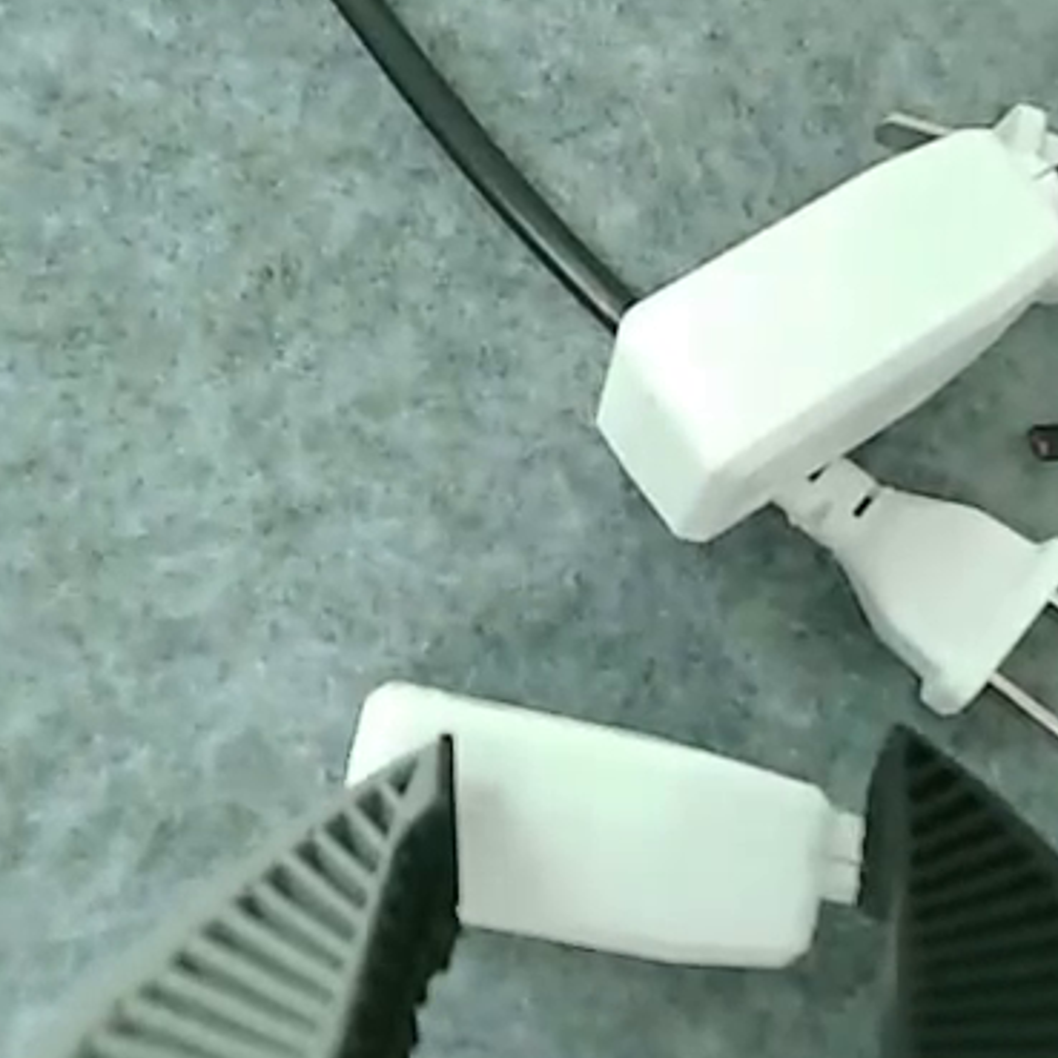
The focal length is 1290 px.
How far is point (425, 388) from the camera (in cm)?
16.2
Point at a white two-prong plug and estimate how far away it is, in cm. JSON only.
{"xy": [950, 586], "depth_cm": 15.5}
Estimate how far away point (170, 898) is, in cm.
15.0
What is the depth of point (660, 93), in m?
0.17
